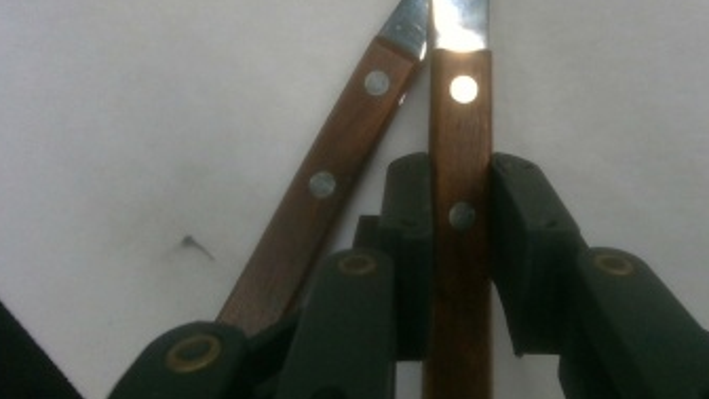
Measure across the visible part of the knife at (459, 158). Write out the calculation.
True size ≈ 1.1 cm
Endpoints: (431, 158), (490, 158)
Apparent size = 490 - 431 = 59 px
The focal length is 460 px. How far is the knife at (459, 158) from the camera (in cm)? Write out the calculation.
Depth = focal length × true size / apparent size = 460 × 1.1 / 59 = 8.6 cm
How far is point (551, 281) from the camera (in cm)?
7.0
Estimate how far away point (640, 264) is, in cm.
6.7
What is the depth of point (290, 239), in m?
0.110
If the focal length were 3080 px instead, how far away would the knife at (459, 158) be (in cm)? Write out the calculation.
Depth = focal length × true size / apparent size = 3080 × 1.1 / 59 = 57.4 cm
